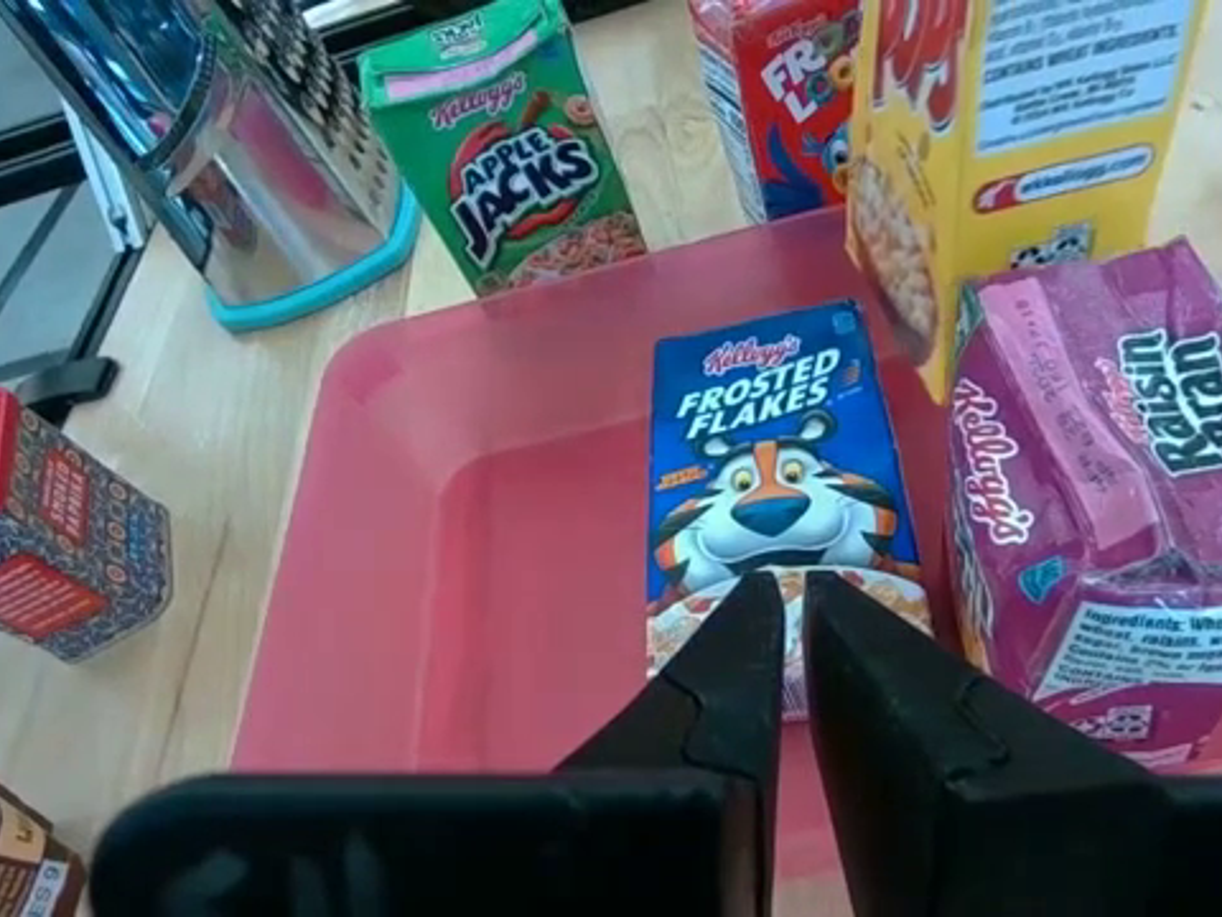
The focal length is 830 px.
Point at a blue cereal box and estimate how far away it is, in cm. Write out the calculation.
Location: (777, 485)
Endpoints: (650, 541), (902, 490)
Apparent size = sqrt((902 - 650)**2 + (541 - 490)**2) = 257 px
Actual size ~ 7.1 cm
Distance from the camera = focal length * actual size / apparent size = 830 * 7.1 / 257 = 22.9 cm
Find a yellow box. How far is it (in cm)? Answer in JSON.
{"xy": [1014, 90], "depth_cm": 14.1}
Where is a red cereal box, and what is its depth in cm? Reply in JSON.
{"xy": [777, 42], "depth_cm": 24.7}
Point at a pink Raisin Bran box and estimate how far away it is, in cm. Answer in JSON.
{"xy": [1154, 551], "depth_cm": 11.9}
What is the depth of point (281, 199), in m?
0.38
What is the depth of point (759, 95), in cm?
25.8
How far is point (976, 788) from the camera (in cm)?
5.5
